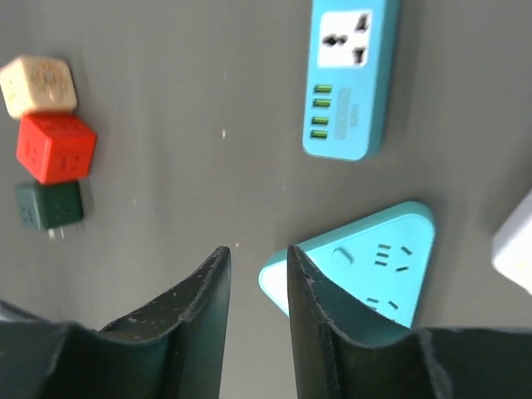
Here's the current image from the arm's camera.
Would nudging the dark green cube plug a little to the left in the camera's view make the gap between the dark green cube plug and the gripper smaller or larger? larger
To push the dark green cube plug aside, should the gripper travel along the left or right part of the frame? left
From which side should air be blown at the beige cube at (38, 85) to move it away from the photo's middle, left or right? right
